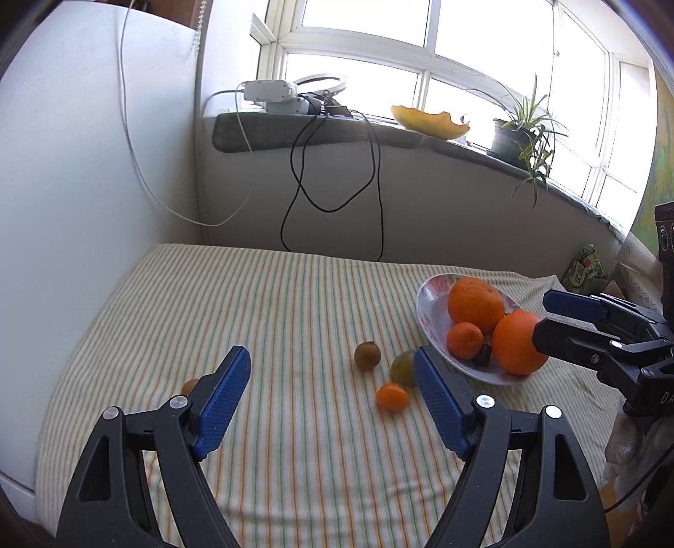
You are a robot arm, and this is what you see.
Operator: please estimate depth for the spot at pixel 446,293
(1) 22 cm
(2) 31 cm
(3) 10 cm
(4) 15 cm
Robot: 2
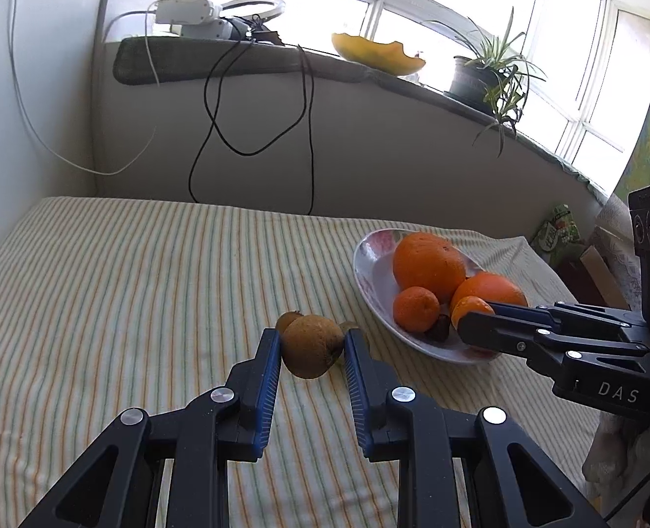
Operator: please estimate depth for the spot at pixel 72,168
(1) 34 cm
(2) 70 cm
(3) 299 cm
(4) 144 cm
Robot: 1
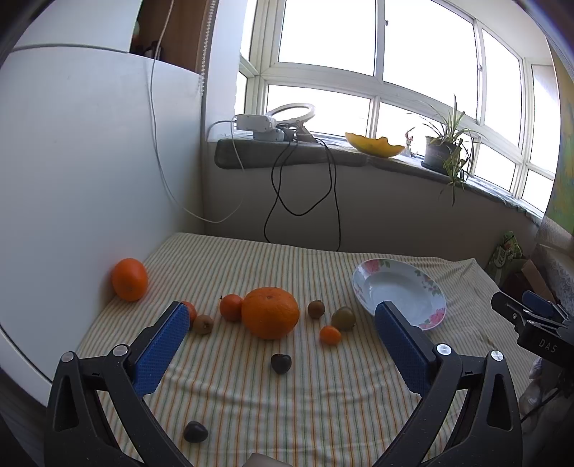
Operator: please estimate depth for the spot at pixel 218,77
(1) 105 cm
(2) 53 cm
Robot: 2
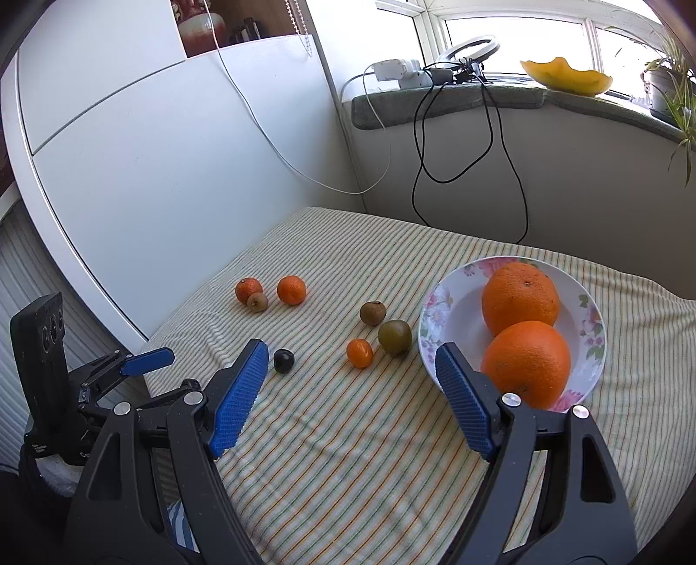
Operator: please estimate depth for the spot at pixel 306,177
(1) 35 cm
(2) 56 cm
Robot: 2
